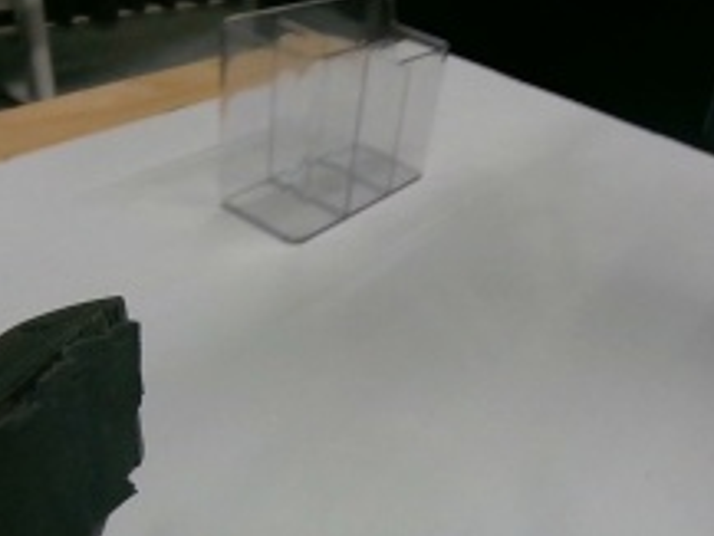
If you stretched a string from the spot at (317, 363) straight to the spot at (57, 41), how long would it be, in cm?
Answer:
231.0 cm
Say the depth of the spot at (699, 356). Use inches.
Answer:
13.7 in
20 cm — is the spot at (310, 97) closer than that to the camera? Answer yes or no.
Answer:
no
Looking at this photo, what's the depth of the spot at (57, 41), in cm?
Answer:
231.2 cm
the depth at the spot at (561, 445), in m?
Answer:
0.289 m
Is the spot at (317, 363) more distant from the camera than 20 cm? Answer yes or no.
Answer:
yes
